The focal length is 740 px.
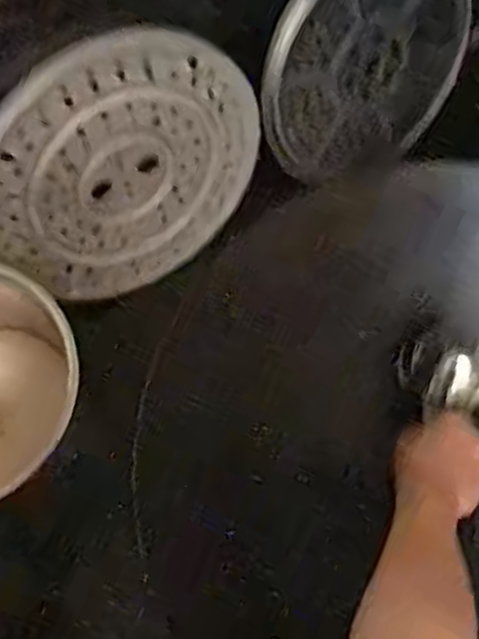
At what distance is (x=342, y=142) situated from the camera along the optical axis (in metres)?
0.650

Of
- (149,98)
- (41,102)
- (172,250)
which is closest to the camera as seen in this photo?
(41,102)

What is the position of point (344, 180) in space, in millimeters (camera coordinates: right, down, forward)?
(95, -126, 674)

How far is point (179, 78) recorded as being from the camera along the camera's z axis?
1.697ft

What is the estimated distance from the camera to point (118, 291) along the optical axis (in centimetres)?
63.1

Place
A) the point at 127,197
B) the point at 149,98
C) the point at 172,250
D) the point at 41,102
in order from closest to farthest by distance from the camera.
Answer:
the point at 41,102, the point at 149,98, the point at 127,197, the point at 172,250

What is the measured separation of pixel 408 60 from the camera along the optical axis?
2.074 ft

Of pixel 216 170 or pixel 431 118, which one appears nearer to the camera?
pixel 216 170

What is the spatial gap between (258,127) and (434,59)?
0.590 ft

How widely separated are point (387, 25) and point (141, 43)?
0.221 m

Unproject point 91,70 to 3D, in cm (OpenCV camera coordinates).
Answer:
(-9.4, -15.8, 47.5)

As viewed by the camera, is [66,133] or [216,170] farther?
[216,170]

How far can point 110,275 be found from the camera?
24.25 inches

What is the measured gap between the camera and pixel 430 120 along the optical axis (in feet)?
2.272

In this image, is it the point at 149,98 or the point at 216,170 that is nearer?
the point at 149,98

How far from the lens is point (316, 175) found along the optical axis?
657mm

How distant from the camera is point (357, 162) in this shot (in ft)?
2.210

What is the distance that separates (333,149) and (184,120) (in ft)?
0.519

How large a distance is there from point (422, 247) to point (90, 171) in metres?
0.345

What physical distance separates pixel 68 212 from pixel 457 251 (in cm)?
37.2

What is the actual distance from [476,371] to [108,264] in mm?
352

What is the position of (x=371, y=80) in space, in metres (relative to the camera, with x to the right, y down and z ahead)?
(0.111, -0.201, 0.625)

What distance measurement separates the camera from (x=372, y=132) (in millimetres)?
661
